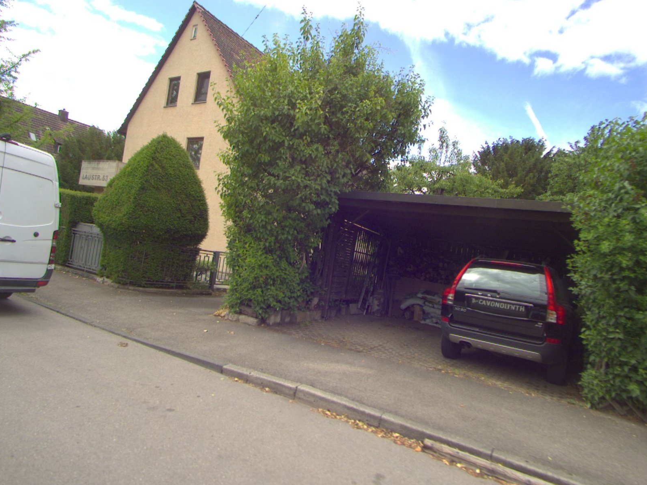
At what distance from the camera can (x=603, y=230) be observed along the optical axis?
4.35 m

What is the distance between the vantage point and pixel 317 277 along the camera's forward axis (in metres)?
8.80

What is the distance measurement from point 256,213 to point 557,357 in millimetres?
5123

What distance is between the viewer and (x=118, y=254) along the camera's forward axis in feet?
31.9

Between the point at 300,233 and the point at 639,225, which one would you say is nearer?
the point at 639,225

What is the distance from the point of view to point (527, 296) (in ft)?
18.0

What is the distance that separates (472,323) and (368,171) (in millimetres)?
4645

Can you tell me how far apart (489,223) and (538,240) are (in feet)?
5.47

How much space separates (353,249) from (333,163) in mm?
3114

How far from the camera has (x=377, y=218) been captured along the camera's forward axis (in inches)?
361

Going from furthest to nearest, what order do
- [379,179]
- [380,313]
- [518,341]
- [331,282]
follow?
[380,313], [379,179], [331,282], [518,341]

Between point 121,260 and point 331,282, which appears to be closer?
point 331,282

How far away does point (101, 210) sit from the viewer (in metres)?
9.75

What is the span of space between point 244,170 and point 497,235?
212 inches

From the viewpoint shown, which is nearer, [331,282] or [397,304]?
[331,282]

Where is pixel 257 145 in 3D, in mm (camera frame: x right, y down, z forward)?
(-1144, -1625, 7015)

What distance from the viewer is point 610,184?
4915 mm

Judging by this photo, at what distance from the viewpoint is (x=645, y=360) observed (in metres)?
4.22

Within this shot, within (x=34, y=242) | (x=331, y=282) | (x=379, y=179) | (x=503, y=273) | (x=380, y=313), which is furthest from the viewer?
(x=380, y=313)

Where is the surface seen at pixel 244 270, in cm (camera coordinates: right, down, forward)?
(-146, 51, 744)

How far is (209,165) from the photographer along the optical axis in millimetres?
17021

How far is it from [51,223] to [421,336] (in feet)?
23.4

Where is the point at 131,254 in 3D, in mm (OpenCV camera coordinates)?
(-4614, 271, 9645)
